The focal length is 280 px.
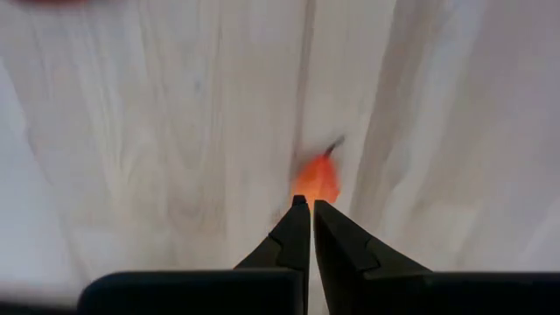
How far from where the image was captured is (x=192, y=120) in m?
0.19

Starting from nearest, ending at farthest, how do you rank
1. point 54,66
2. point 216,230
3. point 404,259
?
point 404,259
point 54,66
point 216,230

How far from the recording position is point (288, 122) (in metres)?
0.19

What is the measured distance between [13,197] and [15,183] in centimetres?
1.8

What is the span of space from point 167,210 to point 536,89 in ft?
0.88

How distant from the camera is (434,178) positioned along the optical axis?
0.658 ft

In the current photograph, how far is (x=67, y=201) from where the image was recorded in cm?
24.1

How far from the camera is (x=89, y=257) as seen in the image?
0.28m

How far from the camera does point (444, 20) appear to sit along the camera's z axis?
150 millimetres

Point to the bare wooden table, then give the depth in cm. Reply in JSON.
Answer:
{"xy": [157, 131], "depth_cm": 19.9}

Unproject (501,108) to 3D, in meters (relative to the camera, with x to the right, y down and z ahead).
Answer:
(0.134, -0.032, 0.171)

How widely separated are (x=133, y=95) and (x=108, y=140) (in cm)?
4.4

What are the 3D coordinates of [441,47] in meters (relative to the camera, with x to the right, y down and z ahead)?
(0.089, -0.063, 0.157)

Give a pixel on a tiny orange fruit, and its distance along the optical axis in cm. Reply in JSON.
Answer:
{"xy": [317, 178], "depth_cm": 20.7}

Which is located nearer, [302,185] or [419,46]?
[419,46]

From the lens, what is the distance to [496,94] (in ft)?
0.55

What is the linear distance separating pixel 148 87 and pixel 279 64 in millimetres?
87

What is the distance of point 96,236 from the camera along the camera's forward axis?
261mm
